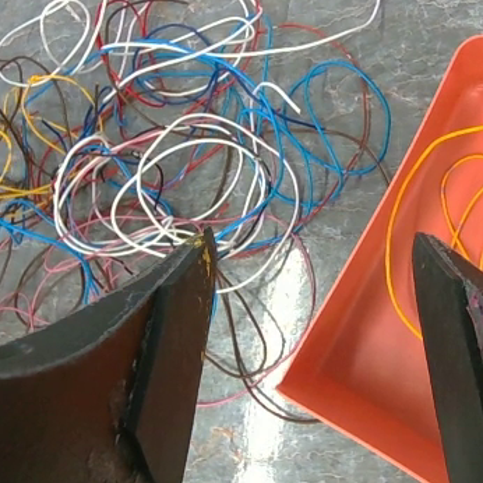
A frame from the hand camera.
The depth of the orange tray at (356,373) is 30.1 cm.
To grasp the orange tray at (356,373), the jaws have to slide right.
